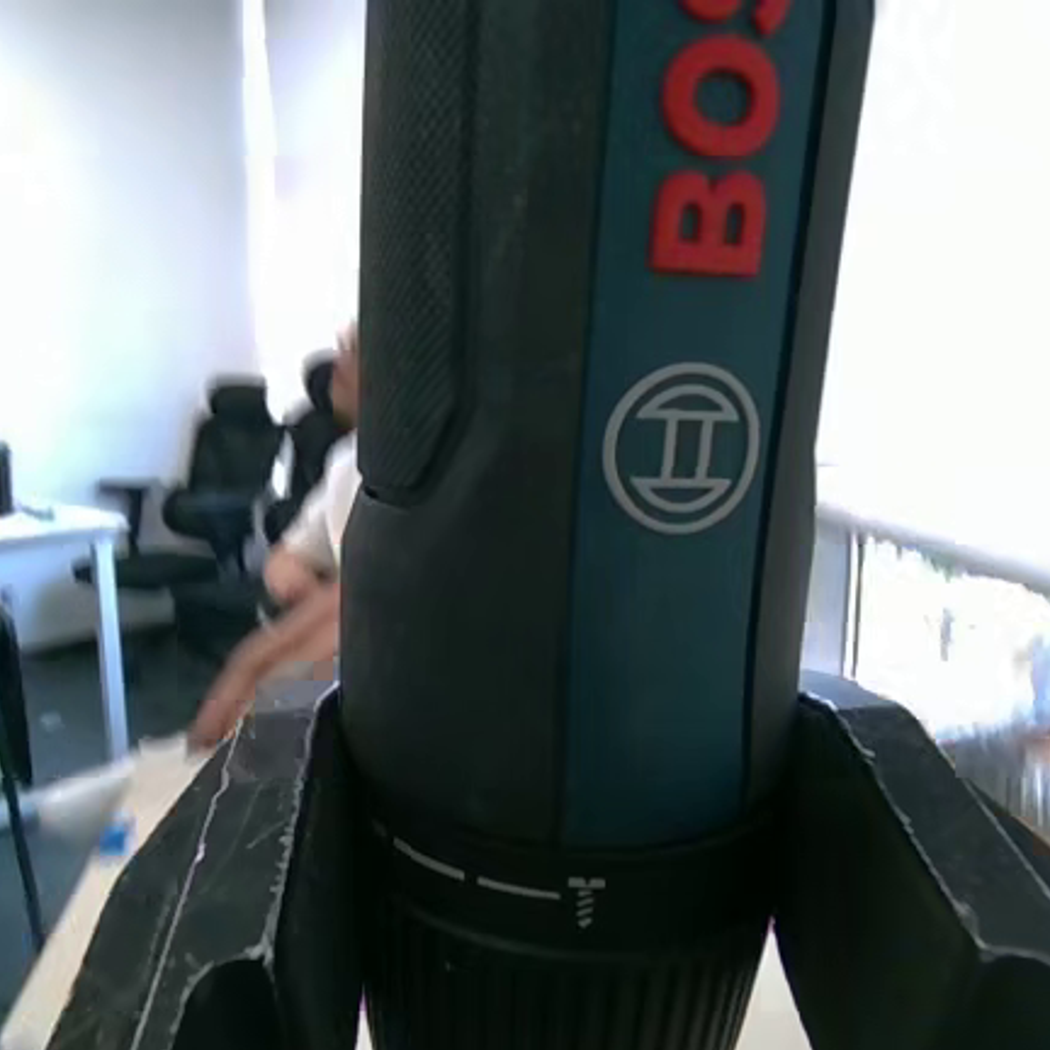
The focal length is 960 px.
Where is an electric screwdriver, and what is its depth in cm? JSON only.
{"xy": [603, 217], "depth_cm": 5.9}
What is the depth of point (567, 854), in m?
0.07
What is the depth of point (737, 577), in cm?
6.7
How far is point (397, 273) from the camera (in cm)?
6.5
